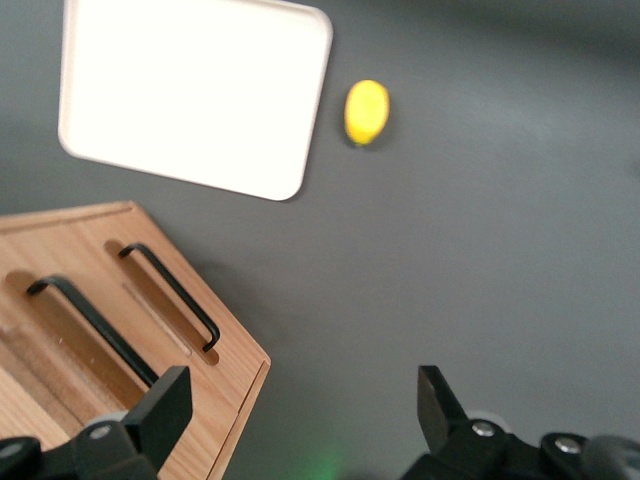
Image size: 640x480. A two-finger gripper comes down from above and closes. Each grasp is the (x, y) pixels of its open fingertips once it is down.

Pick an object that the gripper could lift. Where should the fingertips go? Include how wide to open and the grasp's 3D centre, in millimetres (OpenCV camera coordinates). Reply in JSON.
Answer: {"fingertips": [[339, 115], [392, 116]], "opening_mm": 74, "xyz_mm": [57, -174, 539]}

